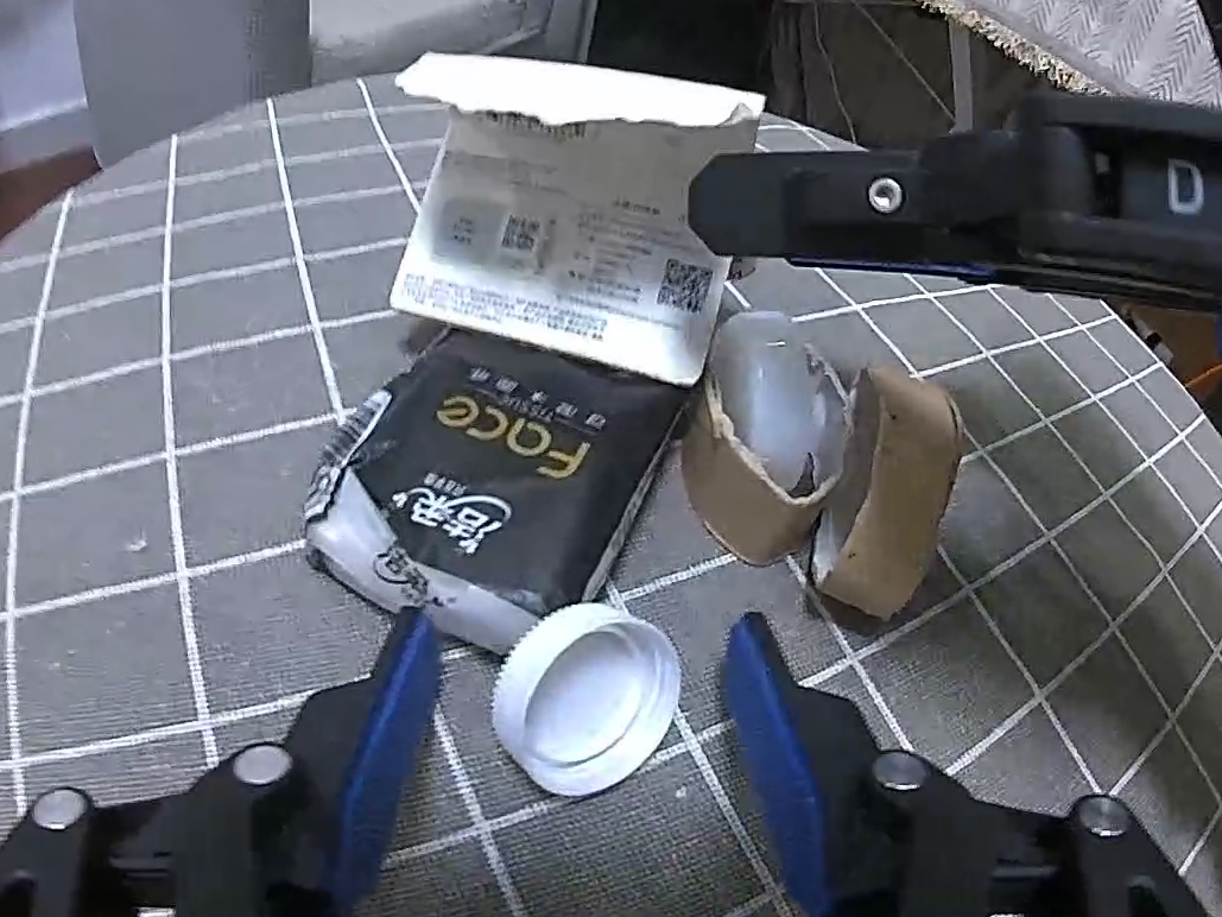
The white plastic lid at 589,685 is roughly 3.0 centimetres across.
The distance from the camera to the grey armchair at 201,11 is 60.7 centimetres.
